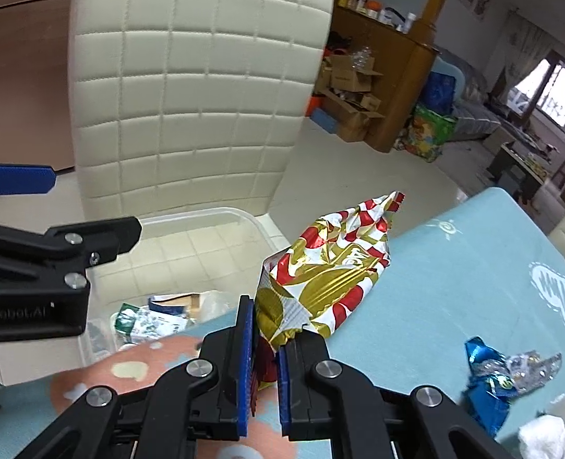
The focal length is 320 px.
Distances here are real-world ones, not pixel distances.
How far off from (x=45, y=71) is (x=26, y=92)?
0.111m

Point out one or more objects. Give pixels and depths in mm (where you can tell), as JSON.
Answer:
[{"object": "blue wrapper", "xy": [487, 382], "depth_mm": 160}, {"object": "white tissue", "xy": [547, 439]}, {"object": "teal cloth", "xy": [447, 293], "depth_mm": 255}]

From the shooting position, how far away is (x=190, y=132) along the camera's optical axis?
46.9cm

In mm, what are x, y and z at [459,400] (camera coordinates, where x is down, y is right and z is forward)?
(121, 129, 181)

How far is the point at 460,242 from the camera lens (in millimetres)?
320

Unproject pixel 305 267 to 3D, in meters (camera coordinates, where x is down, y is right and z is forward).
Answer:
(0.015, 0.009, 0.128)

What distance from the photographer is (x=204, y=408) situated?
0.065 meters

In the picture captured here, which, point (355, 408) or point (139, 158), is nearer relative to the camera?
point (355, 408)

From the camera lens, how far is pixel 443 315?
23.5 cm

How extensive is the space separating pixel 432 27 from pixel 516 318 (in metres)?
2.169

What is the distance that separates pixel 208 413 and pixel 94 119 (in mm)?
415

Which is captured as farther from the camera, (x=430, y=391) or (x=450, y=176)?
(x=450, y=176)

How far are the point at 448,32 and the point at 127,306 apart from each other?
14.440 feet

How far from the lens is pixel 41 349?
0.698m

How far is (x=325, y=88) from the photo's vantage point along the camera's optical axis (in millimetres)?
2134

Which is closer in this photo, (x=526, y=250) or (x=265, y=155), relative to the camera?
(x=526, y=250)

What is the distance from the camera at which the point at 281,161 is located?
611 mm

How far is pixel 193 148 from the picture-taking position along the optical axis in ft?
1.616
